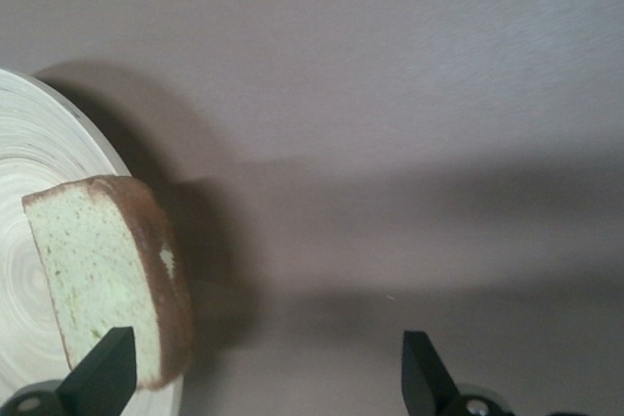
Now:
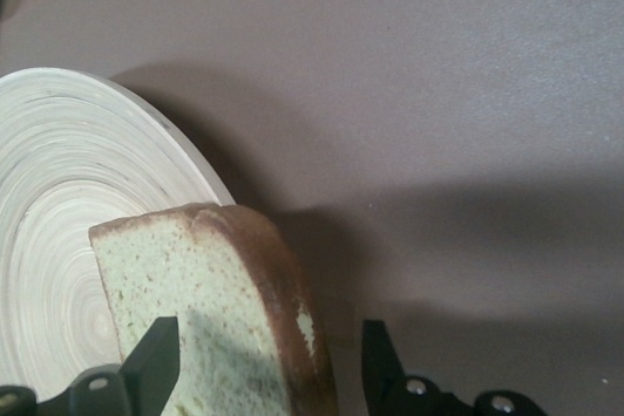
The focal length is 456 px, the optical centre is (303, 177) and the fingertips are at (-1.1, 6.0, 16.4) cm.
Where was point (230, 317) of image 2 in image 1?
[118, 255]
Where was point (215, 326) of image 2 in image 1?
[109, 263]
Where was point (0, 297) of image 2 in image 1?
out of view
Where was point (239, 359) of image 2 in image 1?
[125, 284]
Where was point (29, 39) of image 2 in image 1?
out of view
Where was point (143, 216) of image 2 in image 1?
[60, 185]
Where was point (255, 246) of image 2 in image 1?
[131, 204]
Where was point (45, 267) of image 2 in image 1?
out of view
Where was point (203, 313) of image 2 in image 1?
[102, 255]
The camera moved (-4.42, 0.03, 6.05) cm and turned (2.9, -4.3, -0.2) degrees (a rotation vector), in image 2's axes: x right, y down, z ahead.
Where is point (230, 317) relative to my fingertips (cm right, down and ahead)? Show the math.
Match in image 1: (118, 255)
Lens distortion: small
With the camera's turn undone = (118, 255) rotated by (-2.9, 4.3, 0.2) degrees = (155, 276)
Parallax in x = 155 - 230 = -75 px
Pixels from centre = 155 - 303 = -148 px
Depth = (focal length * move right - pixels from centre * move ahead) / parallax = (456 * (-4.42) - (-148) * 6.05) / (-75) = (-2015.52 - (-895.4)) / (-75) = -1120.12 / (-75) = 14.9 cm
Right of the camera = (x - centre x) * depth / focal length = (230 - 303) * 14.9 / 456 = -2.4 cm
Down from the camera = (y - centre y) * depth / focal length = (317 - 177) * 14.9 / 456 = 4.6 cm
Offset = (right, down, depth) - fingertips = (-2.4, 4.6, 14.9) - (-1.1, 6.0, 16.4) = (-1.3, -1.4, -1.5) cm
Between the fingers? maybe
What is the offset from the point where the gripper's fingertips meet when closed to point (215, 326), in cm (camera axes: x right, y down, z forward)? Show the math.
Match in image 1: (109, 263)
Lens distortion: small
With the camera's turn undone = (109, 263) rotated by (-2.9, 4.3, 0.2) degrees = (146, 284)
Parallax in x = 146 - 215 = -69 px
Pixels from centre = 146 - 303 = -157 px
Depth = (focal length * move right - pixels from centre * move ahead) / parallax = (456 * (-4.42) - (-157) * 6.05) / (-69) = (-2015.52 - (-949.85)) / (-69) = -1065.67 / (-69) = 15.4 cm
Right of the camera = (x - centre x) * depth / focal length = (215 - 303) * 15.4 / 456 = -3.0 cm
Down from the camera = (y - centre y) * depth / focal length = (326 - 177) * 15.4 / 456 = 5.0 cm
Offset = (right, down, depth) - fingertips = (-3.0, 5.0, 15.4) - (-1.1, 6.0, 16.4) = (-1.9, -1.0, -1.0) cm
Between the fingers? yes
